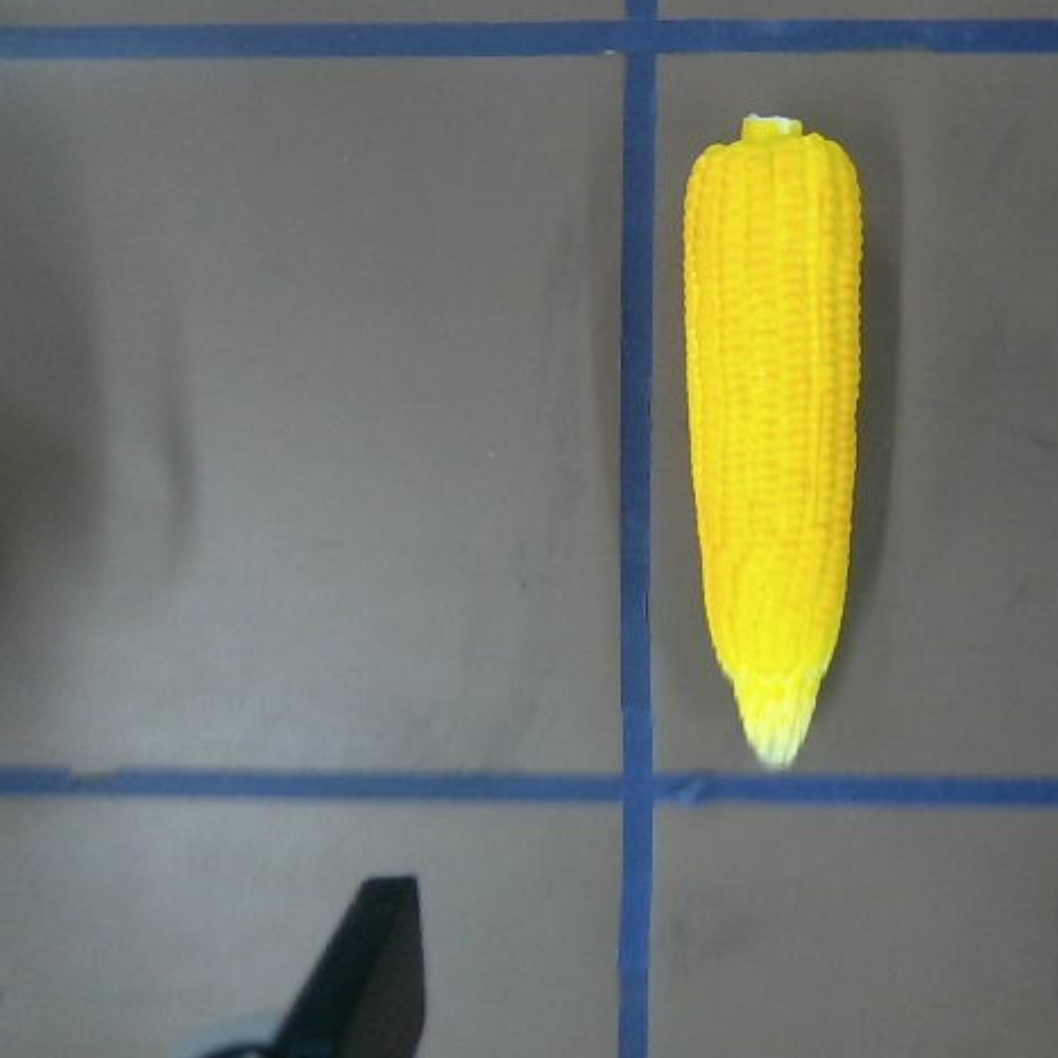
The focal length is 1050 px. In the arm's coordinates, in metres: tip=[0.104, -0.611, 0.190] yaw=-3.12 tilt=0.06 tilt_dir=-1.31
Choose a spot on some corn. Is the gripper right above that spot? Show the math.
Corn: at (773, 427)
Spot straight below the gripper: (707, 671)
Offset right in the picture ≈ 0.018 m
Offset up in the picture ≈ 0.077 m
Picture right, in the arm's axes = (cos(yaw), sin(yaw)) = (cos(-3.12), sin(-3.12)) = (-1.000, -0.022)
Picture up, in the arm's axes = (-sin(yaw), cos(yaw)) = (0.022, -1.000)
Move = offset right · picture right + offset up · picture up = 0.018 · (-1.000, -0.022) + 0.077 · (0.022, -1.000) = (-0.016, -0.077) m
New position = tip + move = (0.104, -0.611) + (-0.016, -0.077) = (0.088, -0.688) m
Length of the move = √((-0.016)² + (-0.077)²) = 0.079 m
Lined up (within 0.02 m)? 0.079 ≥ 0.02, so no
